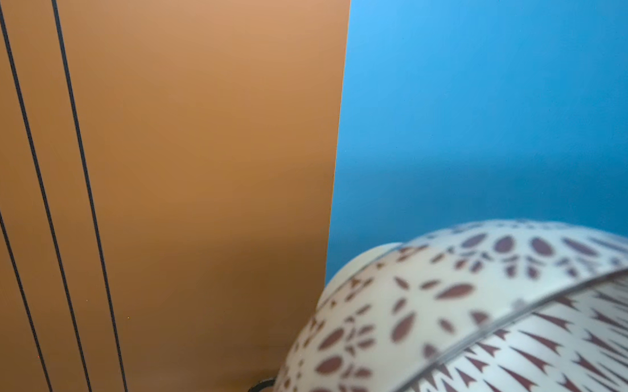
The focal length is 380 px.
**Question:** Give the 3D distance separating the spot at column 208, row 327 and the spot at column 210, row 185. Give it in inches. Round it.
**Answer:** Close to 6 inches.

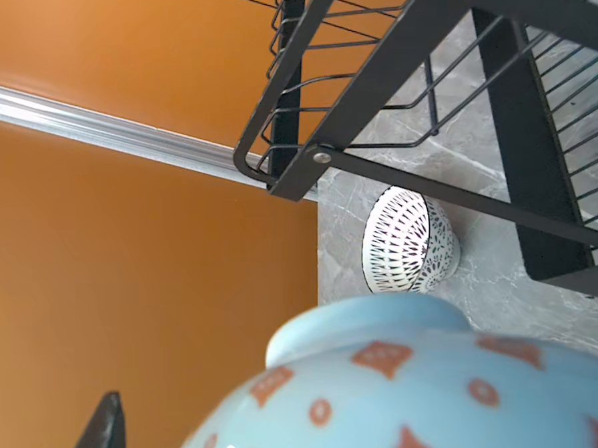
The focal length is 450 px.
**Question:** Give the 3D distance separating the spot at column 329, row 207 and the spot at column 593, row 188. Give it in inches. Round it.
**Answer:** Close to 17 inches.

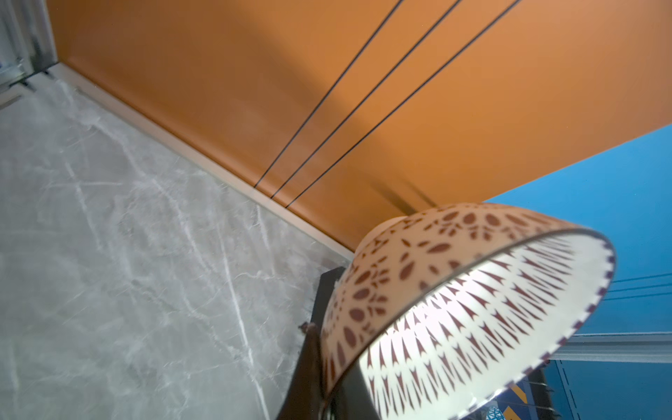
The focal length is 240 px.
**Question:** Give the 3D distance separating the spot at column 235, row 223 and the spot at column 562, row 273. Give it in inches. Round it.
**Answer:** Close to 15 inches.

